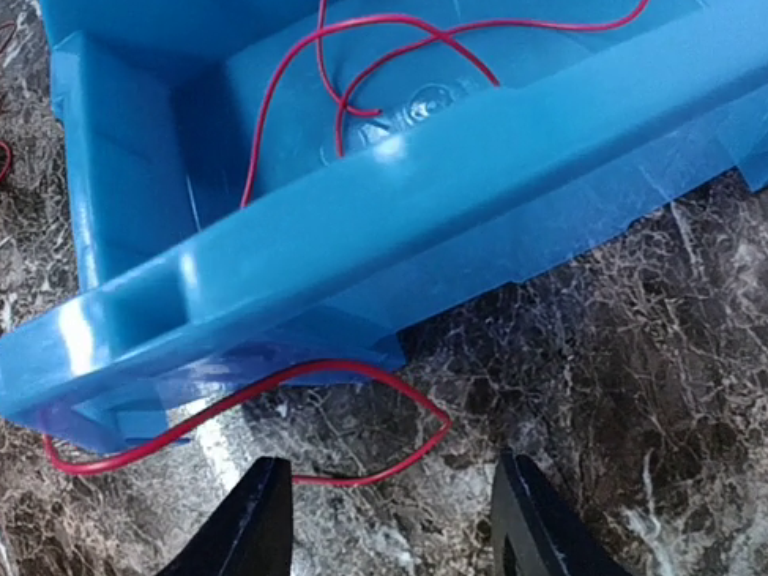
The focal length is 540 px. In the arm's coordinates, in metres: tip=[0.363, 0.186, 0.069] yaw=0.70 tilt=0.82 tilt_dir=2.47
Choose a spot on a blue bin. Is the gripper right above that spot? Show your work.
Blue bin: pixel (477, 187)
Going straight down, the gripper lands at: (434, 452)
Gap right in the image ≈ 0.020 m
Gap up in the image ≈ 0.037 m
Image right, in the arm's axes = (cos(yaw), sin(yaw)) = (cos(0.70), sin(0.70)) = (0.765, 0.644)
Image up, in the arm's axes = (-sin(yaw), cos(yaw)) = (-0.644, 0.765)
Move = gap right × image right + gap up × image up = 0.020 × (0.765, 0.644) + 0.037 × (-0.644, 0.765) = (-0.009, 0.041) m
Goal = tip + move = (0.363, 0.186) + (-0.009, 0.041) = (0.354, 0.227) m
Distance to move = √((-0.009)² + 0.041²) = 0.042 m
Lined up (within 0.02 m)? 0.042 ≥ 0.02, so no
